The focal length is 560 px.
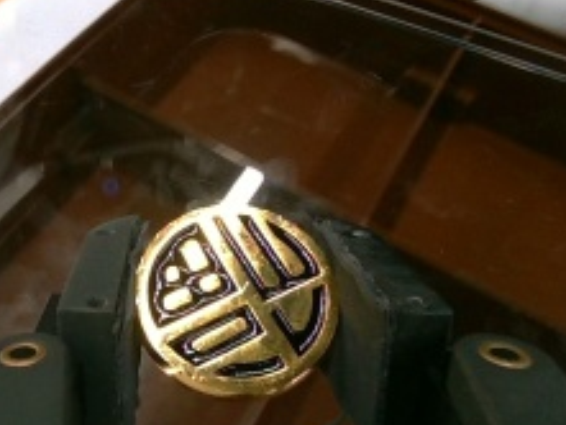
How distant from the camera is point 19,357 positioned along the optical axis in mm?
65

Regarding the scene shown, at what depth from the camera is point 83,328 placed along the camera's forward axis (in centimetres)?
6.9

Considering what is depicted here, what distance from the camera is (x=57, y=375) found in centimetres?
6.1

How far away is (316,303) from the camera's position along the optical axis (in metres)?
0.090

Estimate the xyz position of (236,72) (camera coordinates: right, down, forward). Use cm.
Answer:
(-2.5, -7.2, 29.1)

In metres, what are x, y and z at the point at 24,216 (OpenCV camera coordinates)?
(-0.108, 0.001, 0.218)

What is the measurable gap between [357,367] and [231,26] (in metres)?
0.254

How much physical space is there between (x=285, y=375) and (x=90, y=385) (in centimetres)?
2.9

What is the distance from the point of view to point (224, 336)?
84 mm

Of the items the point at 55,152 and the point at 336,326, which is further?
the point at 55,152

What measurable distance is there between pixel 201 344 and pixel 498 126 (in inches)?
9.58

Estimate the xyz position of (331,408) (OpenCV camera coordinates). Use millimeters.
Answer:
(17, 73, 211)

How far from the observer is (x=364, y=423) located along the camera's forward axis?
3.24 inches

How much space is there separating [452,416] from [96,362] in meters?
0.046

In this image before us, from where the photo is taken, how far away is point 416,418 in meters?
0.080

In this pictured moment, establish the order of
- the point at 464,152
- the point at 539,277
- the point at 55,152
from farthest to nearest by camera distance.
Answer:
the point at 464,152 → the point at 539,277 → the point at 55,152

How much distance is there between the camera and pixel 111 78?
9.25 inches

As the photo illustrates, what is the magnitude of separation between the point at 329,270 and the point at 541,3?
34.6cm

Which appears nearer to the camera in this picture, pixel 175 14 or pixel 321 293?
pixel 321 293

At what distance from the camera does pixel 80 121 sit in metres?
0.225

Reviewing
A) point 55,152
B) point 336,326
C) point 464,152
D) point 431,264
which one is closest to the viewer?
point 336,326

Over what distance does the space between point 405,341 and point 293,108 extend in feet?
0.722

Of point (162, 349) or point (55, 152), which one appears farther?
point (55, 152)
